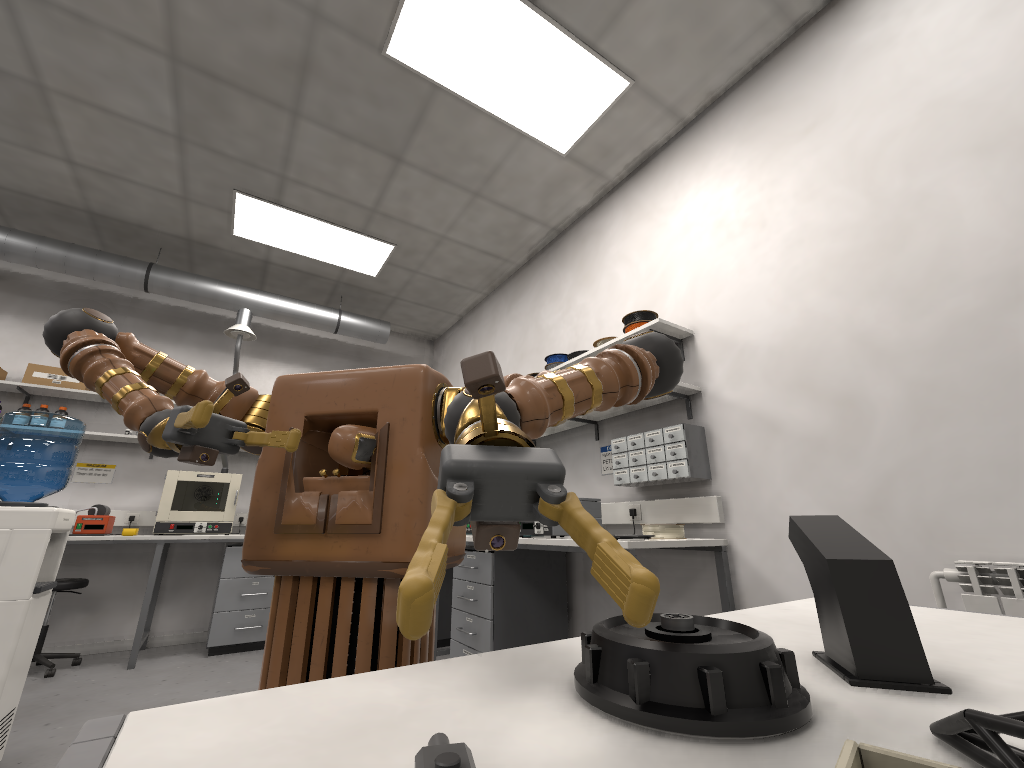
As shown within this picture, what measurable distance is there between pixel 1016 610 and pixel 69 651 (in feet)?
17.205

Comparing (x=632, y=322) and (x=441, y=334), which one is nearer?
(x=632, y=322)

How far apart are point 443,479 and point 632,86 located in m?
2.796

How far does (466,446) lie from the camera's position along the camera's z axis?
1.025ft

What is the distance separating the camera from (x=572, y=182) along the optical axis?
10.045ft

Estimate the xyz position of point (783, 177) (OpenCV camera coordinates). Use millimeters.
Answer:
(1280, -973, 2058)

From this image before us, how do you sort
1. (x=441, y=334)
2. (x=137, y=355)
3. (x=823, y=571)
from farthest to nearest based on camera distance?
(x=441, y=334), (x=137, y=355), (x=823, y=571)

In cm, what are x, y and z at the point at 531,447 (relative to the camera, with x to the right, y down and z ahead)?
(1.5, 4.9, 33.8)

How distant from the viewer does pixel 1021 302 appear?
4.414 feet

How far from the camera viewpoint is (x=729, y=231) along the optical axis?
2.253 metres

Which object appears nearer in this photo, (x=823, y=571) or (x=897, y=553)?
(x=823, y=571)

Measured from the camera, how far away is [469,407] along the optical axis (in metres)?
0.367

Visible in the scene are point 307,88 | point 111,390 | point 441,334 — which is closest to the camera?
point 111,390

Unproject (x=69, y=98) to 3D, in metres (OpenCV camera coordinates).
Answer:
(-2.496, -1.610, 2.463)

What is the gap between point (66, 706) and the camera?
7.623 feet

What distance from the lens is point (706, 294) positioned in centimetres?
230.4

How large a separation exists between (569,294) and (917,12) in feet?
6.996

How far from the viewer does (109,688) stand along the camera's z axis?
8.485ft

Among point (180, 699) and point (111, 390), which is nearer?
point (111, 390)

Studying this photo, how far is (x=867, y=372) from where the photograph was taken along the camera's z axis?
164.8 cm

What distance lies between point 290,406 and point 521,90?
7.729 ft

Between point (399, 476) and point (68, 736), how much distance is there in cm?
266.6

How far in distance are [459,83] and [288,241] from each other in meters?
2.098
